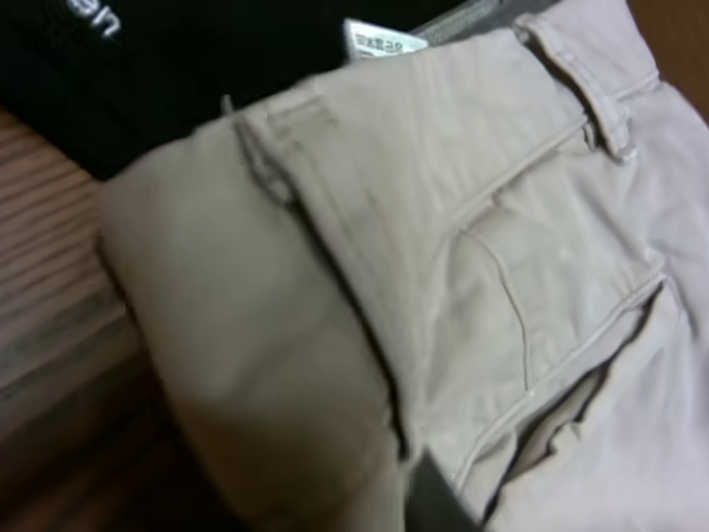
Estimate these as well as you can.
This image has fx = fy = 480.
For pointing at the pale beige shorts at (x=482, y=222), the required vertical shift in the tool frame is up.
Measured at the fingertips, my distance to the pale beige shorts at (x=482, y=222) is 3 in.
